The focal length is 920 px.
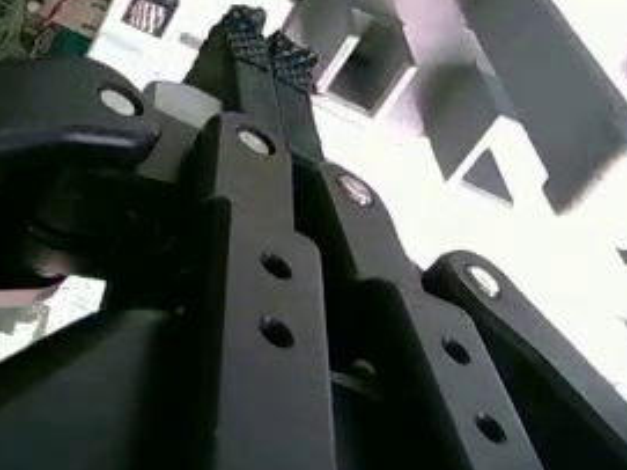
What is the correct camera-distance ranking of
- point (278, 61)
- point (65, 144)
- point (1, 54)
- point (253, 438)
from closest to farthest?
point (253, 438)
point (65, 144)
point (278, 61)
point (1, 54)

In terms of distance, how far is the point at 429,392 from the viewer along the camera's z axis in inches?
3.55

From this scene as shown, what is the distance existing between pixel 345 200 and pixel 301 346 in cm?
4.1

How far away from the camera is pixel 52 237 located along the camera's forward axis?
10.4cm

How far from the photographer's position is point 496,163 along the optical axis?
0.43m

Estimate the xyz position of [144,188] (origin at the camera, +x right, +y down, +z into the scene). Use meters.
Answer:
(-0.020, -0.005, 0.107)

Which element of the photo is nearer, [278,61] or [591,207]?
[278,61]

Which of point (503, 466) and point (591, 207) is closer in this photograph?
point (503, 466)

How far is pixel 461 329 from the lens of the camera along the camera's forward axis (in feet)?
0.34

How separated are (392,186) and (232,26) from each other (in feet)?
0.92

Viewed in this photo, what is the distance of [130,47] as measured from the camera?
198 mm

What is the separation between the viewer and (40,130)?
97mm

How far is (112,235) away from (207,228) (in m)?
0.02

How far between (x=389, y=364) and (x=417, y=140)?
32.8 cm

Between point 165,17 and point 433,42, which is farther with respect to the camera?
point 433,42

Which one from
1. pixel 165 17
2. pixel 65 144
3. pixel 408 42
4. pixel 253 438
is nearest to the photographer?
pixel 253 438

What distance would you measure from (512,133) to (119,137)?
13.08 inches

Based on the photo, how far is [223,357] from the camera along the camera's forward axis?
7.8cm

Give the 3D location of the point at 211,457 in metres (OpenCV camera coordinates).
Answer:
(-0.008, 0.016, 0.068)

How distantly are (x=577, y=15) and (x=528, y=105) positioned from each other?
90 mm

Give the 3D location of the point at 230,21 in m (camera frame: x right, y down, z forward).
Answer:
(-0.015, -0.038, 0.163)

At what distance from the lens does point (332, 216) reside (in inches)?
4.70

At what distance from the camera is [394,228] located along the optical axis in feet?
0.41
